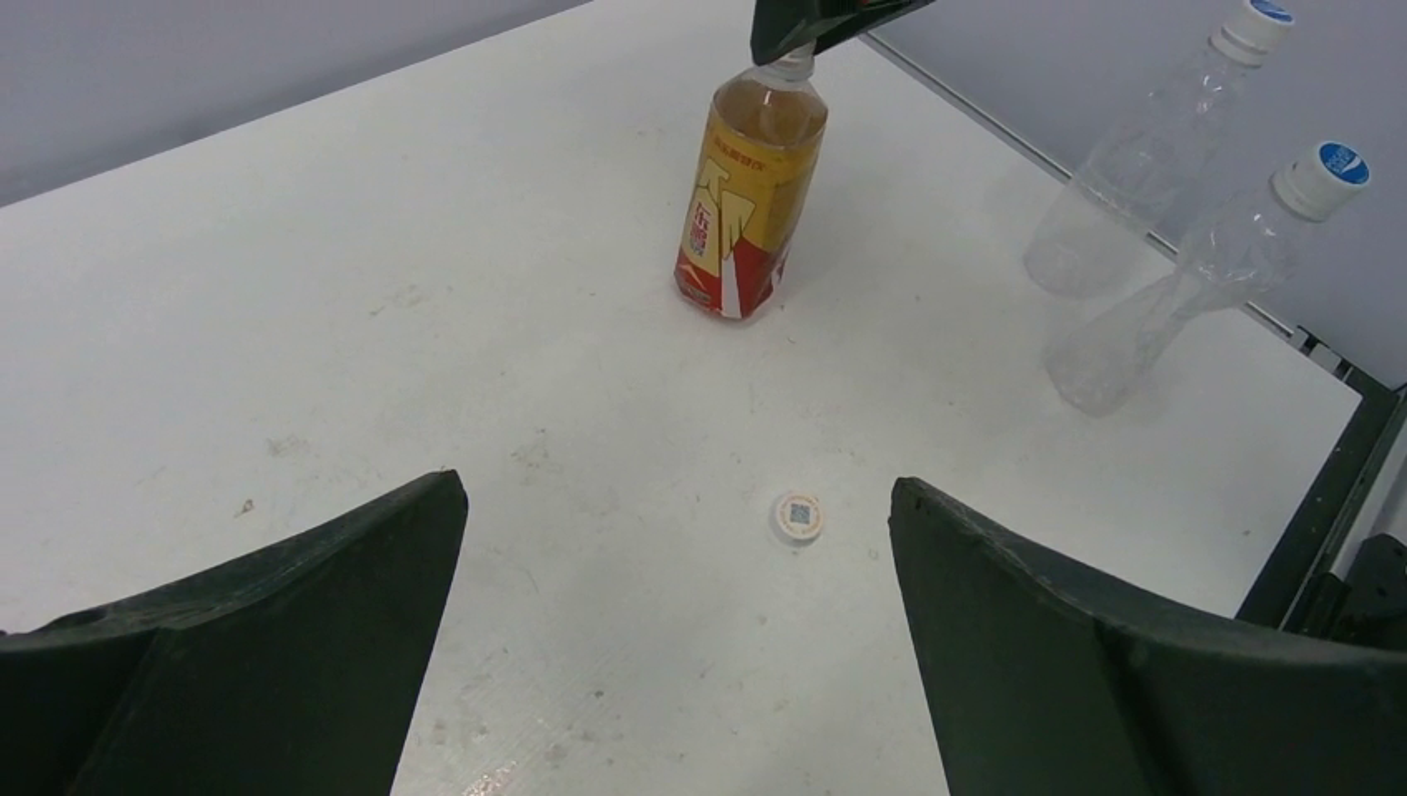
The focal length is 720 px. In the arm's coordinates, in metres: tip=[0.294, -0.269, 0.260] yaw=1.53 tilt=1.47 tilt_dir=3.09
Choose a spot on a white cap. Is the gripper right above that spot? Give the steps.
White cap: pixel (1321, 181)
Spot straight below the gripper: (608, 712)
Error right in the picture ~ 0.303 m
Error up in the picture ~ 0.207 m
Picture right, in the arm's axes = (cos(yaw), sin(yaw)) = (cos(1.53), sin(1.53)) = (0.041, 0.999)
Picture up, in the arm's axes = (-sin(yaw), cos(yaw)) = (-0.999, 0.041)
Move = error right * picture right + error up * picture up = 0.303 * (0.041, 0.999) + 0.207 * (-0.999, 0.041) = (-0.194, 0.311) m
Goal = tip + move = (0.294, -0.269) + (-0.194, 0.311) = (0.100, 0.042) m
Length of the move = sqrt((-0.194)**2 + 0.311**2) = 0.367 m
Lined up (within 0.02 m)? 0.367 >= 0.02, so no
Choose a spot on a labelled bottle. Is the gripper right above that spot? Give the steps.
Labelled bottle: pixel (769, 111)
Spot straight below the gripper: (608, 712)
Error right in the picture ~ 0.052 m
Error up in the picture ~ 0.265 m
Picture right, in the arm's axes = (cos(yaw), sin(yaw)) = (cos(1.53), sin(1.53)) = (0.041, 0.999)
Picture up, in the arm's axes = (-sin(yaw), cos(yaw)) = (-0.999, 0.041)
Move = error right * picture right + error up * picture up = 0.052 * (0.041, 0.999) + 0.265 * (-0.999, 0.041) = (-0.263, 0.063) m
Goal = tip + move = (0.294, -0.269) + (-0.263, 0.063) = (0.031, -0.206) m
Length of the move = sqrt((-0.263)**2 + 0.063**2) = 0.270 m
Lined up (within 0.02 m)? 0.270 >= 0.02, so no
